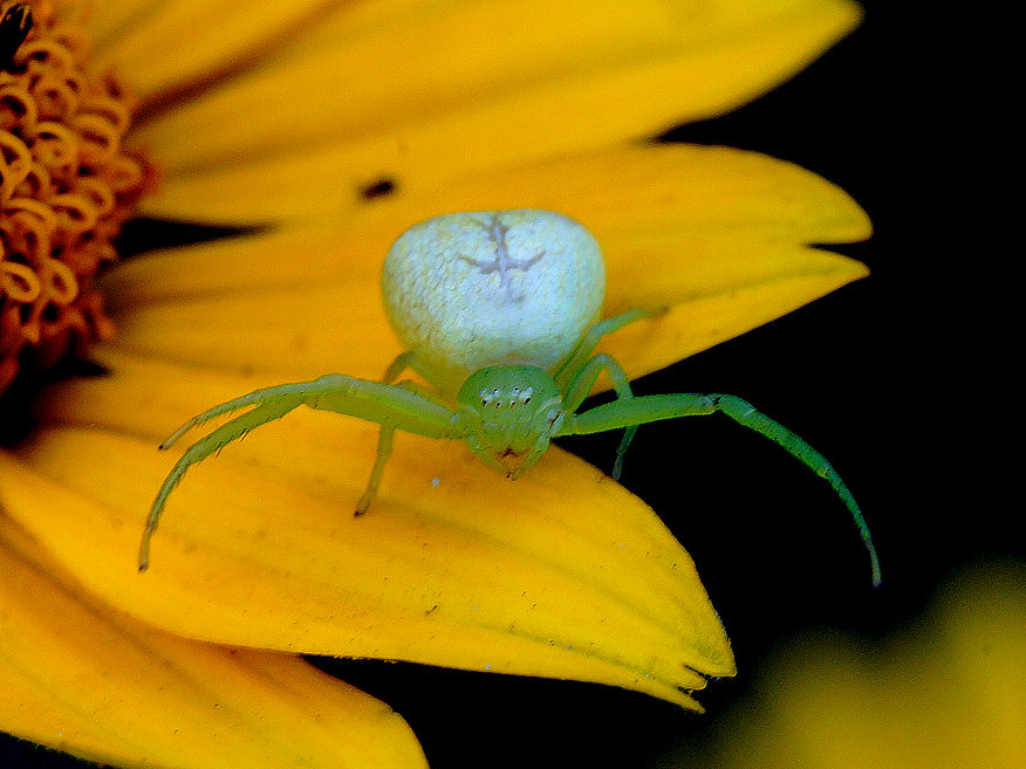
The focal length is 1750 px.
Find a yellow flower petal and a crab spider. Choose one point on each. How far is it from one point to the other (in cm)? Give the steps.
Yellow flower petal: at (630, 210), depth ~ 4.8 cm
Crab spider: at (490, 356), depth ~ 4.5 cm
Offset across the image ~ 0.6 cm
Depth offset = 4.8 - 4.5 = 0.3 cm
Total distance = sqrt(offset across the image**2 + depth offset**2) = sqrt(0.6**2 + 0.3**2) = 0.7 cm
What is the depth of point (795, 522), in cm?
4.6
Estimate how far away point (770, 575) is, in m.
0.05
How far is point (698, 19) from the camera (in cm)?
5.0
